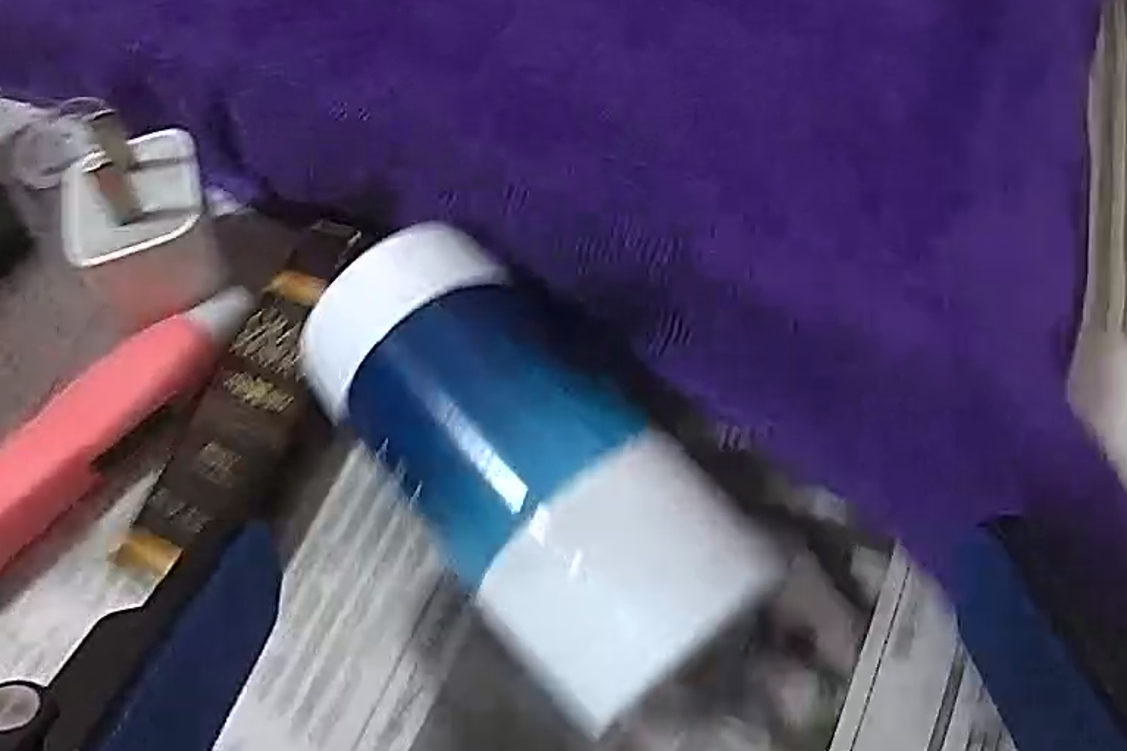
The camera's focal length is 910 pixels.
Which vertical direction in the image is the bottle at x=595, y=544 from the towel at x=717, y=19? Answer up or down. down
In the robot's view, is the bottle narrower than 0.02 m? no
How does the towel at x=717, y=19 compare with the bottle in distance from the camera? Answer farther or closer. farther
